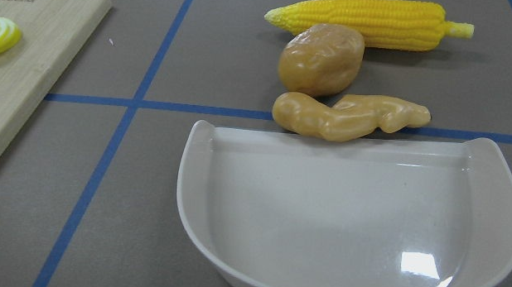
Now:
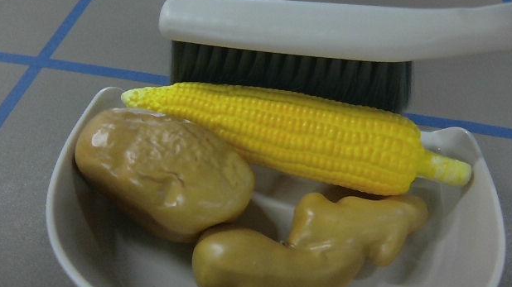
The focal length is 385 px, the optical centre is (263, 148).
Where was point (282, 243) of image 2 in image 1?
moved
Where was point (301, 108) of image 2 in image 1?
moved
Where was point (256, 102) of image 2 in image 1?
moved
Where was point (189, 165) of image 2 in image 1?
moved
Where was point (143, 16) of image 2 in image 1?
[211, 61]
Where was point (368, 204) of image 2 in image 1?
moved
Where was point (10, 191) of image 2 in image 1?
[129, 205]
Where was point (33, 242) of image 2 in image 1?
[153, 243]
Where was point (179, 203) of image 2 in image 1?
moved
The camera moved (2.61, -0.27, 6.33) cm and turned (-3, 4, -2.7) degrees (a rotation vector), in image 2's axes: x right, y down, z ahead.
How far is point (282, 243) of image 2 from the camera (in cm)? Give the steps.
Same point in image 1: it moved, so can't triangulate
Depth by eye: about 18.8 cm
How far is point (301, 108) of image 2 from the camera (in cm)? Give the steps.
Same point in image 1: it moved, so can't triangulate
Depth by eye: about 20.6 cm
